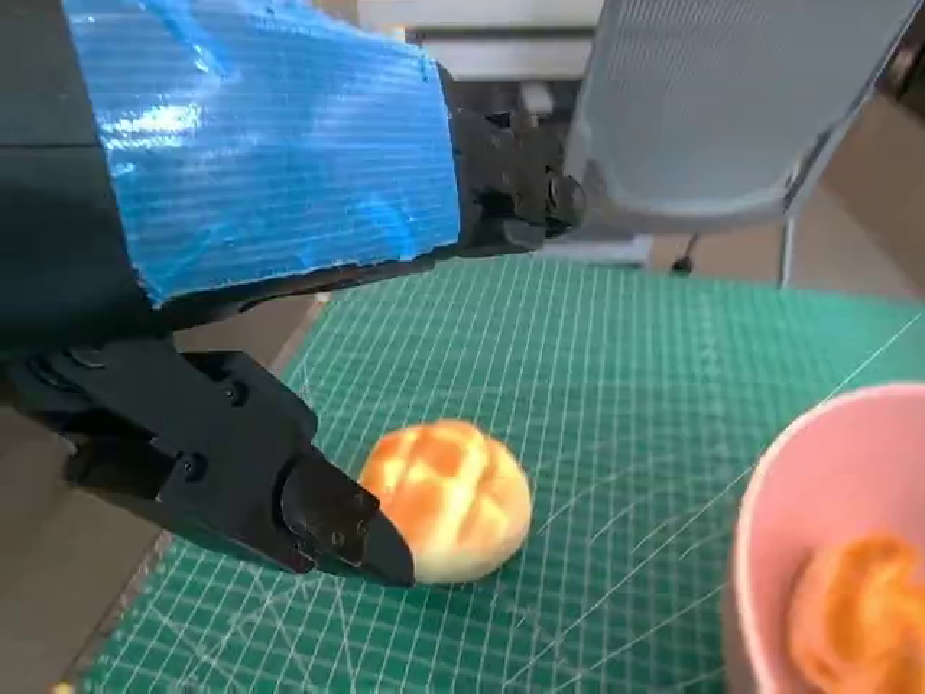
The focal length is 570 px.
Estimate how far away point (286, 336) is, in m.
0.373
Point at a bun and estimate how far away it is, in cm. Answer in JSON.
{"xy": [450, 499], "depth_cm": 22.9}
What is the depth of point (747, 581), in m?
0.151
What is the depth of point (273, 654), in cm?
23.0
